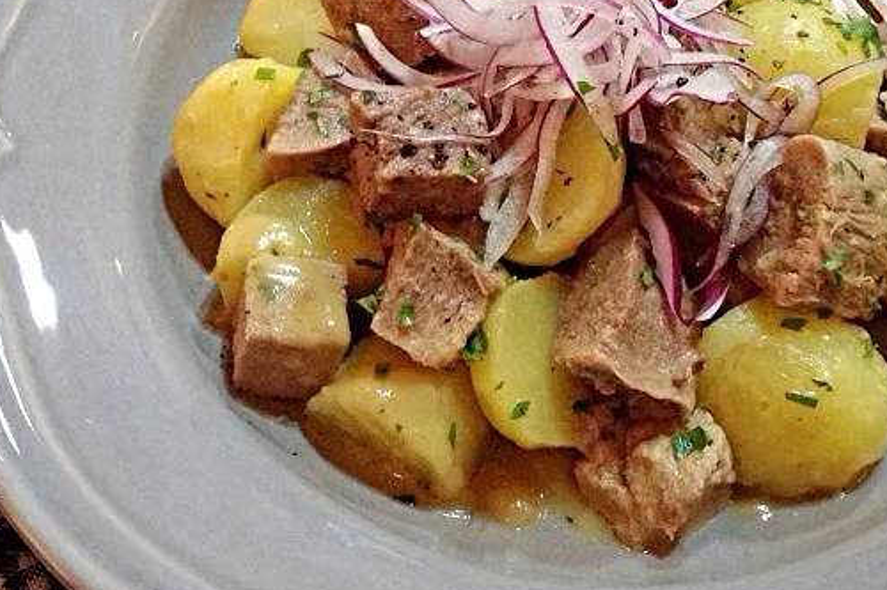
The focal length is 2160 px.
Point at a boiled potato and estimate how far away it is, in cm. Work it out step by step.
Position in the image: (797, 399)
Endpoints: (714, 323), (875, 465)
Span in pixels = √((875 − 714)² + (465 − 323)²) = 215 px
Actual span ≈ 4.2 cm
Distance from the camera = focal length × actual span / span in pixels = 2160 × 4.2 / 215 = 42.2 cm
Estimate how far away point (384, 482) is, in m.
0.425
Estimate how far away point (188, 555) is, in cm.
39.5
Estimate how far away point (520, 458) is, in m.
0.432
